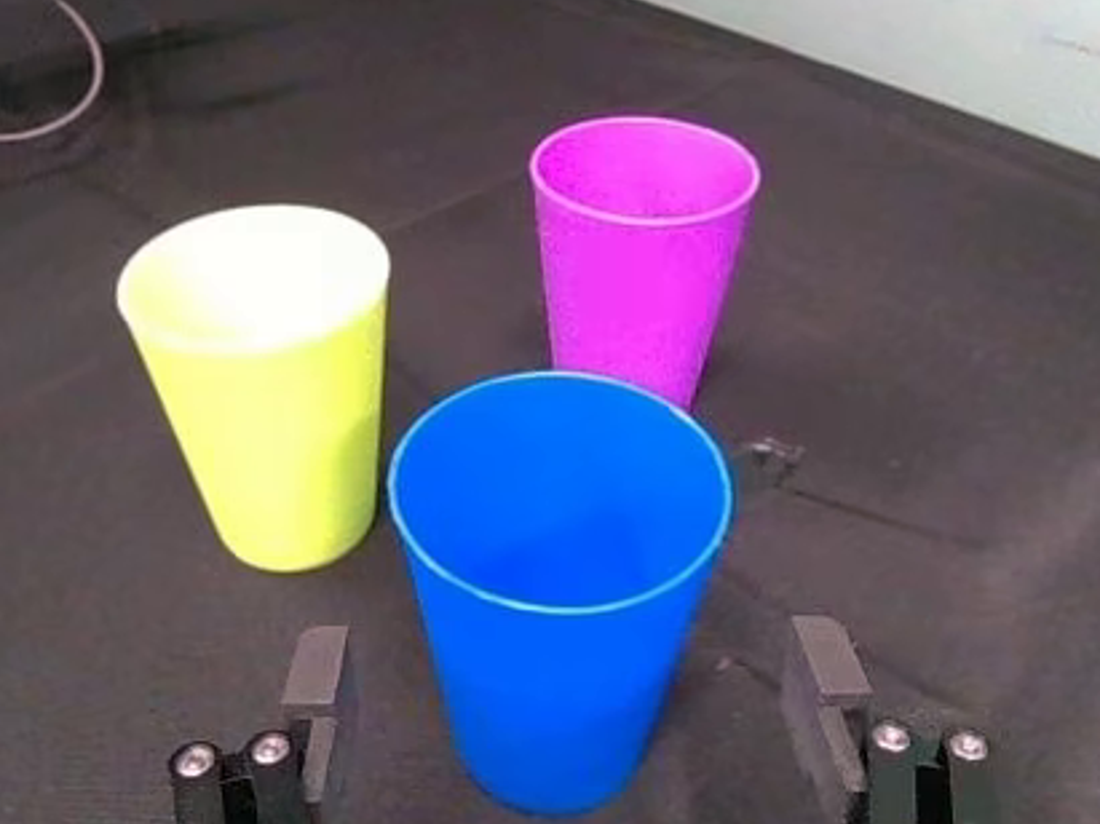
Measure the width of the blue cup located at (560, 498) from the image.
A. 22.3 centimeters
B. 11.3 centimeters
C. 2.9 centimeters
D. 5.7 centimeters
D

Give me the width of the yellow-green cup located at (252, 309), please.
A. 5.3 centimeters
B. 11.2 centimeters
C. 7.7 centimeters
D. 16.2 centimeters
A

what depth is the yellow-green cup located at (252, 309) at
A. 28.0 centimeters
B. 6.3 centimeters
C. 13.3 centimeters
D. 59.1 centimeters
A

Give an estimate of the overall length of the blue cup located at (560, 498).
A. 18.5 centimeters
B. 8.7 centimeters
B

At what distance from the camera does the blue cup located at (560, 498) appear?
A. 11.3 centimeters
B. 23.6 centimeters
B

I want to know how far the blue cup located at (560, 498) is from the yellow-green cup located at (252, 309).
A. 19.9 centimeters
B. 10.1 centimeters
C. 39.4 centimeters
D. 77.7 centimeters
B

